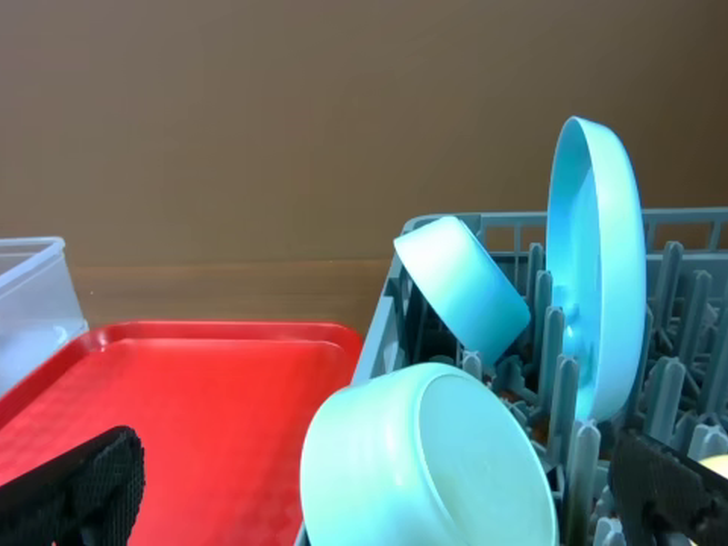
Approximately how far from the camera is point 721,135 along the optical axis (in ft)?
1.69

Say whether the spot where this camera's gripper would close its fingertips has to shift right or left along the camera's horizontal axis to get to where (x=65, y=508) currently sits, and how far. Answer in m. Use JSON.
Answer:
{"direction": "left", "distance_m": 0.046}

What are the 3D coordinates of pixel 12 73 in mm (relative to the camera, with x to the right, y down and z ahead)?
(-423, -241, 597)

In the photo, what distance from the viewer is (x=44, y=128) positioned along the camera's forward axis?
0.62 metres

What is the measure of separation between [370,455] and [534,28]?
0.48 m

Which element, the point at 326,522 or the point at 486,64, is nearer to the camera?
the point at 326,522

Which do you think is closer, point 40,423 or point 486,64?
point 40,423

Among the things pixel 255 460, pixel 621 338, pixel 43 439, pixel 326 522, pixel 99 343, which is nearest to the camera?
pixel 326 522

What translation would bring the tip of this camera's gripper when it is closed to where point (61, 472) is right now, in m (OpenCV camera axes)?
(-0.047, -0.005, -0.022)

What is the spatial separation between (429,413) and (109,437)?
130 mm

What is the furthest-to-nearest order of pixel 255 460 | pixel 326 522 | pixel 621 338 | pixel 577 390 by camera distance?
pixel 255 460 → pixel 577 390 → pixel 621 338 → pixel 326 522

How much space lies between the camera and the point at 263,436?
36.2cm

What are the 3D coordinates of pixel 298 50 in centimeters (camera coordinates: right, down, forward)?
(-7.2, -24.4, 54.0)

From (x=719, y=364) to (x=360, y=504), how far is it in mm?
267

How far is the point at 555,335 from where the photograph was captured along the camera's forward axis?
31.8 centimetres

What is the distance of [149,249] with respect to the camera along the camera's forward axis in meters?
0.68

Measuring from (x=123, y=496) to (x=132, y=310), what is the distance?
53.6cm

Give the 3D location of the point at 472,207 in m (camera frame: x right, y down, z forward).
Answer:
(0.131, -0.080, 0.590)

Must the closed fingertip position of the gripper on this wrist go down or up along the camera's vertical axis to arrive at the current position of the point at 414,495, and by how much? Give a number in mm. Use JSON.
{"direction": "down", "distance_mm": 41}

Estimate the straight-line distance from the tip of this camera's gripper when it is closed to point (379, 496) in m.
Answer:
0.09

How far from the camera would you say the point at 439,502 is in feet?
0.55

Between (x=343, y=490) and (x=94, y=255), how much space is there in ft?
2.12

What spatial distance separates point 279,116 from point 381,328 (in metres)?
0.37

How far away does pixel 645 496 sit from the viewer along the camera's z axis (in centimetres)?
8.2

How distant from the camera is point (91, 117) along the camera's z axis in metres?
0.61

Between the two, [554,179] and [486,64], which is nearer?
[554,179]

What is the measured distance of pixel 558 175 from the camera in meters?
0.35
